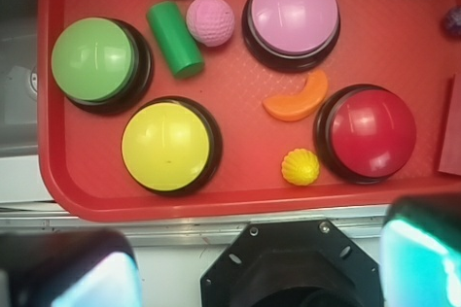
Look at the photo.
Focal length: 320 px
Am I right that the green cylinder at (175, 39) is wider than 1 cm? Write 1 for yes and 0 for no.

1

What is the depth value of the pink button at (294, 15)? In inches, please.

10

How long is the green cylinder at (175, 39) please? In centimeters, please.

6

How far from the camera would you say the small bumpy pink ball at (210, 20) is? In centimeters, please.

26

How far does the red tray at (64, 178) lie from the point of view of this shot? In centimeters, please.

28

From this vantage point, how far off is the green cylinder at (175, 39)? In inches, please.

10

